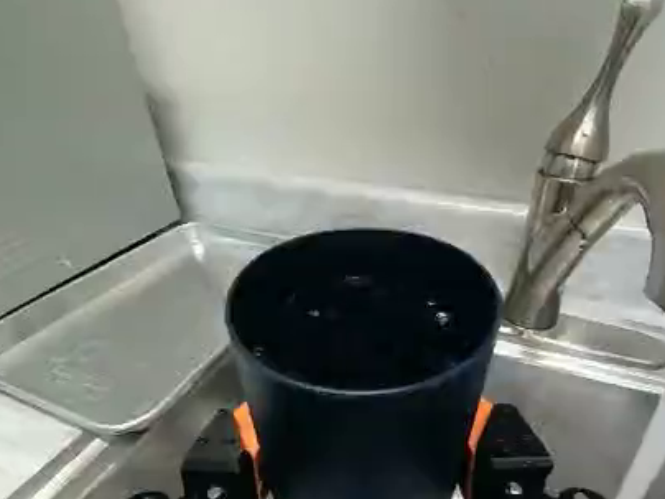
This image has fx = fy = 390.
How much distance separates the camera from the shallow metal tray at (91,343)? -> 41.5 centimetres
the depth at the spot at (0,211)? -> 38.9 centimetres
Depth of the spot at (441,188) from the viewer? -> 47.5 centimetres
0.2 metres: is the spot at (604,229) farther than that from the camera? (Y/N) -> Y
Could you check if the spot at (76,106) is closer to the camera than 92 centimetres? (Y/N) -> Y
